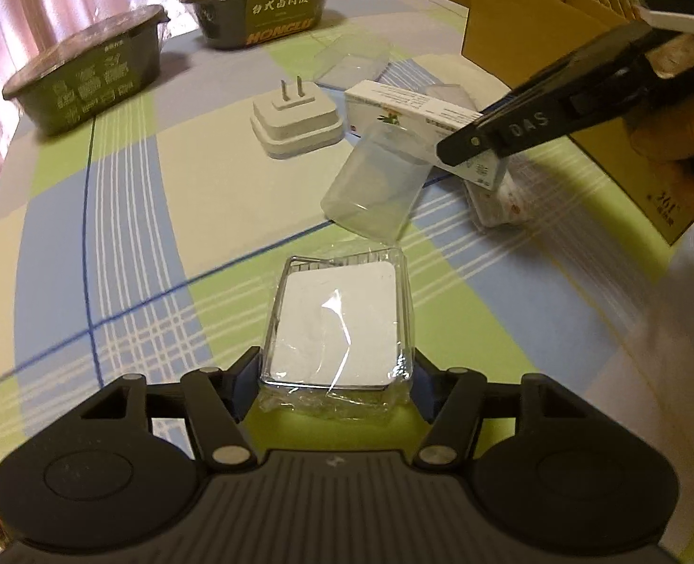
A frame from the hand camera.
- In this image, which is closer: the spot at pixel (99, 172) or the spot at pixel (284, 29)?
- It looks like the spot at pixel (99, 172) is nearer.
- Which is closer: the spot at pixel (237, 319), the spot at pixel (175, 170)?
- The spot at pixel (237, 319), I think.
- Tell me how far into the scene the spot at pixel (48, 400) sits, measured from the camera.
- Roughly 14.7 centimeters.
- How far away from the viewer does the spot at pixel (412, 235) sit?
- That's 21.7 centimeters.
